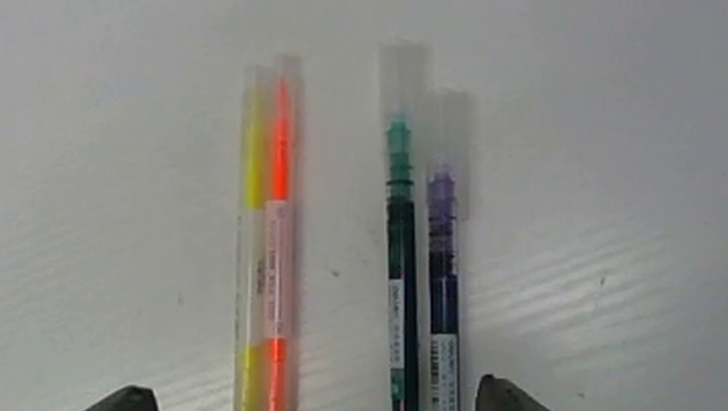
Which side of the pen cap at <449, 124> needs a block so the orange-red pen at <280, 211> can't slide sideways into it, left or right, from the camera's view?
left

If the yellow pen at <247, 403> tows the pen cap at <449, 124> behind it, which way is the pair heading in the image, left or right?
left

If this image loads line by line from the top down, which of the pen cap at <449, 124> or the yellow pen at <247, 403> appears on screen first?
the pen cap

